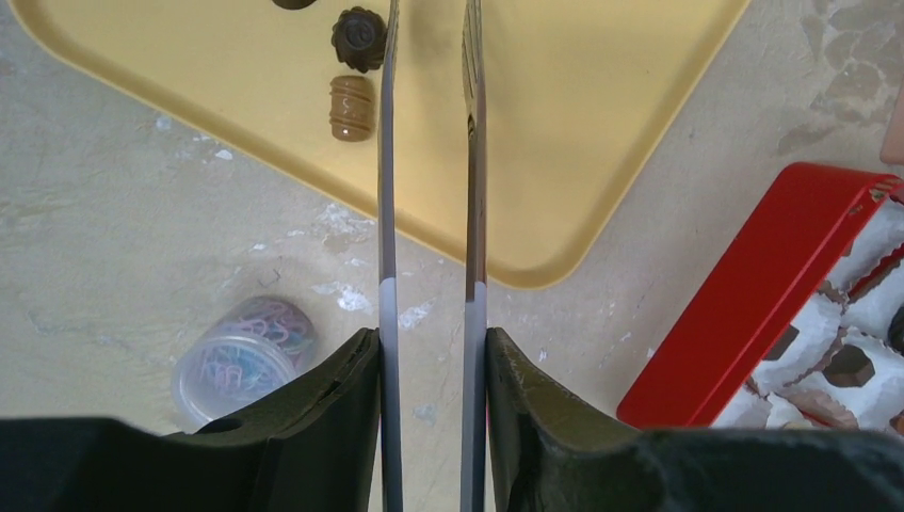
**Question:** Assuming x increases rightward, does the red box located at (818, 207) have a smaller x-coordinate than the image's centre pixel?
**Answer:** no

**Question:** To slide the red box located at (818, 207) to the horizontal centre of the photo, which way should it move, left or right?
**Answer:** left

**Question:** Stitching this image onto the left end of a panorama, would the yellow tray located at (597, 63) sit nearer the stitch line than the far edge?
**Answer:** yes

